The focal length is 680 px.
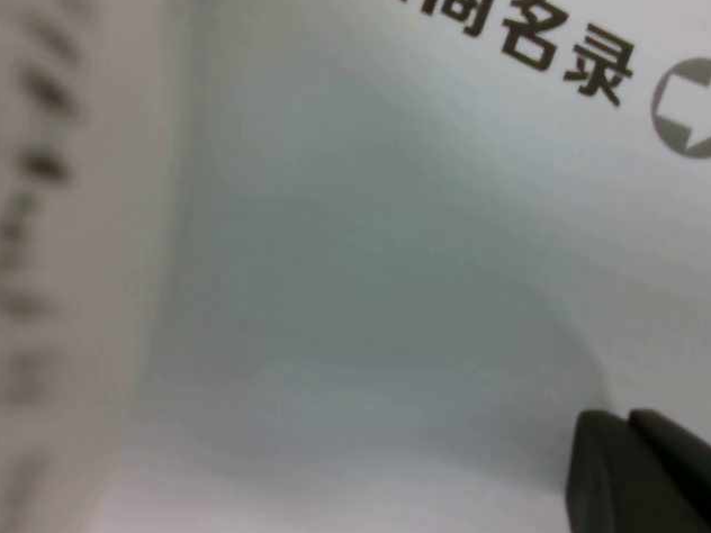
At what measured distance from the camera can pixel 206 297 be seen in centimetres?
12.5

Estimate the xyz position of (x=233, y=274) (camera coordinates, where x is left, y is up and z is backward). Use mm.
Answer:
(22, -2, -125)

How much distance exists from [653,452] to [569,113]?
6.3 cm

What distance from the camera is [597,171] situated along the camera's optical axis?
128 millimetres

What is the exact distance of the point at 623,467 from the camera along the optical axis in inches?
3.72

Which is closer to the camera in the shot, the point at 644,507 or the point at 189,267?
the point at 644,507

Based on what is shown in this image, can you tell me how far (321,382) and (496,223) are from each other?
44 millimetres

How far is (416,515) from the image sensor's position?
0.122m

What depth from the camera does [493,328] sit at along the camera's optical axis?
125mm

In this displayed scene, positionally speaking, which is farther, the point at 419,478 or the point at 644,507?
the point at 419,478

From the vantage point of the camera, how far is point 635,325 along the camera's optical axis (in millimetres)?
126

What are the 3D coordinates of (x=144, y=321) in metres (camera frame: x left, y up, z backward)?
(0.039, -0.010, -0.125)

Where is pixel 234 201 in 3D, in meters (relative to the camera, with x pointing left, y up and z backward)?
(0.022, 0.012, -0.126)

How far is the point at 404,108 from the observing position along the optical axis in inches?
5.04

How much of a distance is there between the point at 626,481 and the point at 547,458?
3.3 cm

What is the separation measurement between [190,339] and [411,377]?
0.041 m

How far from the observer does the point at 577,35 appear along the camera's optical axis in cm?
13.1

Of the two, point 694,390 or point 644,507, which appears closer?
point 644,507

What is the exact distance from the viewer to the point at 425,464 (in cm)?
12.2

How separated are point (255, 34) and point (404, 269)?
5.2 centimetres

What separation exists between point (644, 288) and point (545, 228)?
2.1 cm
